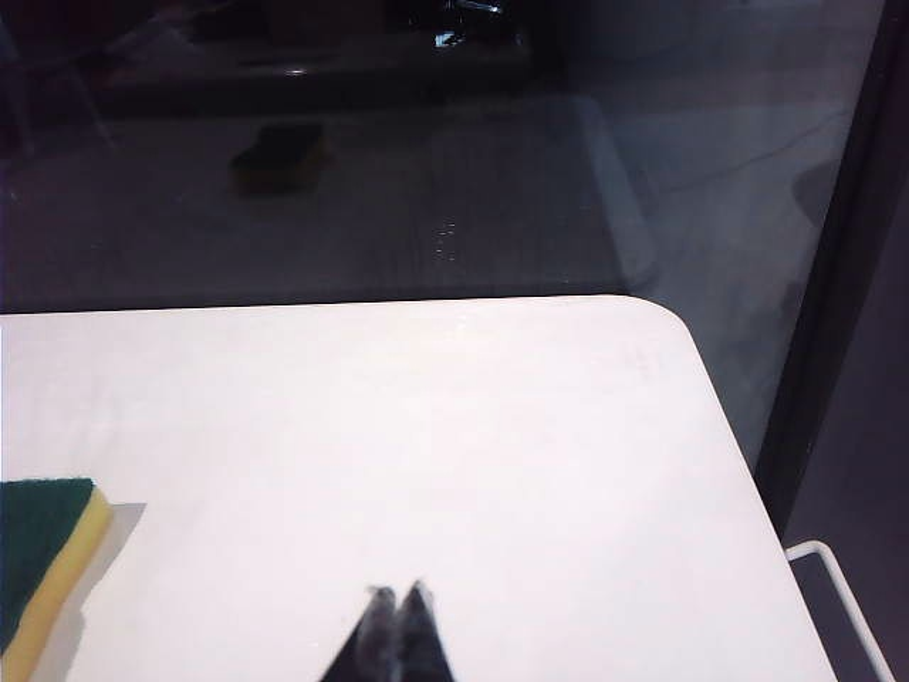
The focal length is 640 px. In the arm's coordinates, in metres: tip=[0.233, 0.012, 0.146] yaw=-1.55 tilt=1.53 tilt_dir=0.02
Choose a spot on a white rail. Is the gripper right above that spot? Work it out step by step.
White rail: at (845, 598)
Where the gripper would land: below the picture
Gap right in the picture ≈ 0.169 m
Gap up in the picture ≈ 0.126 m
Picture right, in the arm's axes = (cos(yaw), sin(yaw)) = (cos(-1.55), sin(-1.55)) = (0.021, -1.000)
Picture up, in the arm's axes = (-sin(yaw), cos(yaw)) = (1.000, 0.021)
Move = gap right × picture right + gap up × picture up = 0.169 × (0.021, -1.000) + 0.126 × (1.000, 0.021) = (0.130, -0.166) m
Target = tip + move = (0.233, 0.012) + (0.130, -0.166) = (0.363, -0.154) m
Length of the move = √(0.130² + (-0.166)²) = 0.211 m
Lined up (within 0.02 m)? 0.211 ≥ 0.02, so no
